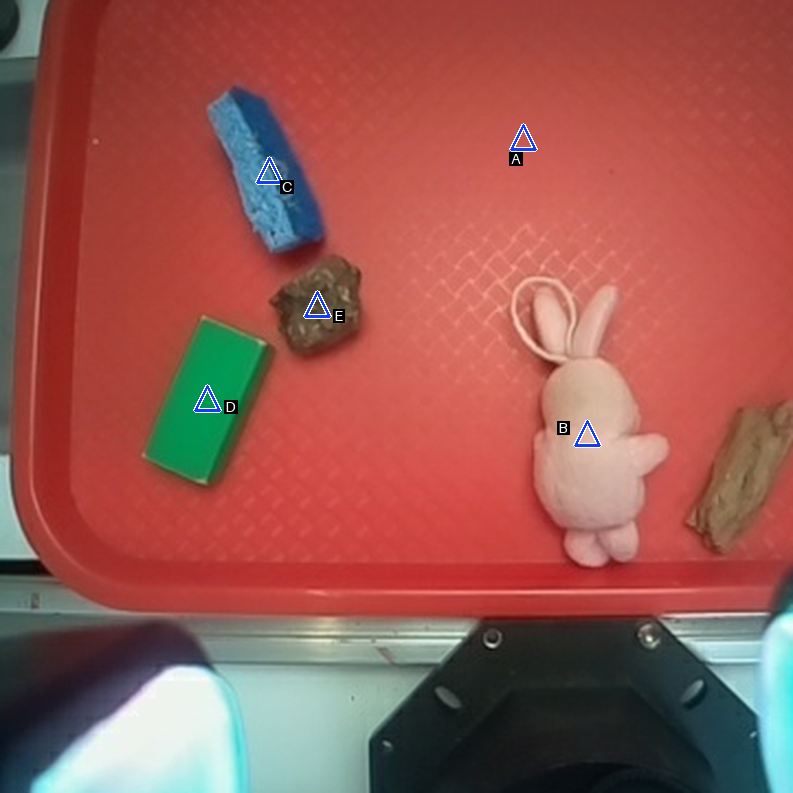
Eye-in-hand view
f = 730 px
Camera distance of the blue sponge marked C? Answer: 0.269 m.
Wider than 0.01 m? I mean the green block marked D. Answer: Yes.
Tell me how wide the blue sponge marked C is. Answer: 0.025 m.
